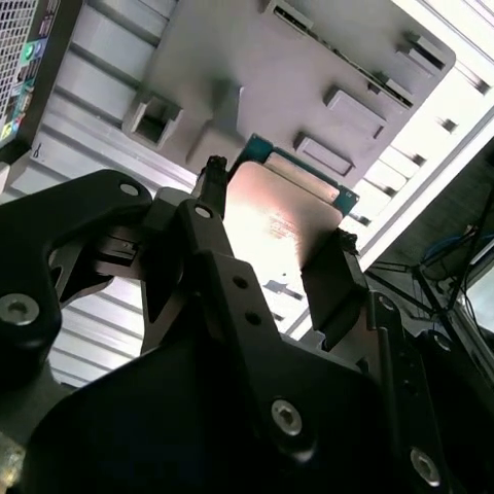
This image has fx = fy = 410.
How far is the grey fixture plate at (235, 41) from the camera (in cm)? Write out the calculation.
Actual size ≈ 23.9 cm
Edges: (147, 72), (424, 98)
Size in pixels = √((424 − 147)² + (98 − 72)²) = 278 px
Distance from the camera = focal length × actual size ÷ size in pixels = 410 × 23.9 ÷ 278 = 35.2 cm
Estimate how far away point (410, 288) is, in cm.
143.9
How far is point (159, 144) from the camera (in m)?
0.34
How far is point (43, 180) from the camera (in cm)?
40.3
